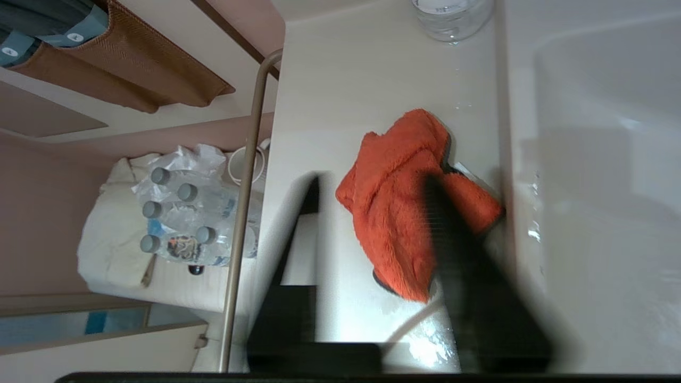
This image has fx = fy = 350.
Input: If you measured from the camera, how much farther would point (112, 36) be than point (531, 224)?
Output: 201 millimetres.
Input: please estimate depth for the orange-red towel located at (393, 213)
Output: 241 millimetres.
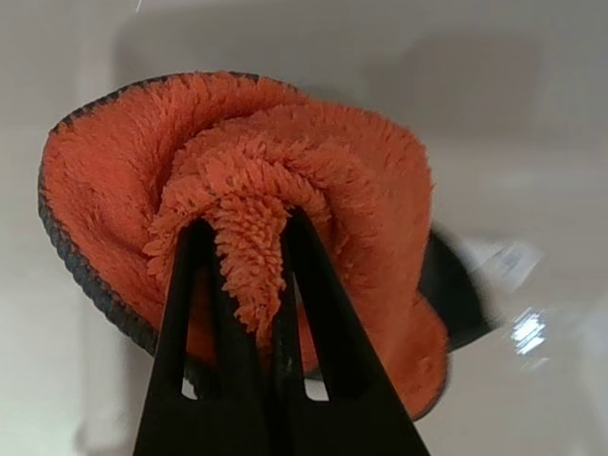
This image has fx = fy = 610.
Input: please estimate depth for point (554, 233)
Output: 329 millimetres.
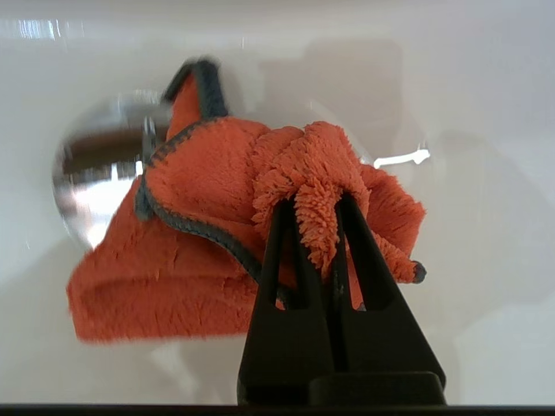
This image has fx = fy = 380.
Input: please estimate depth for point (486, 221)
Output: 179 millimetres.
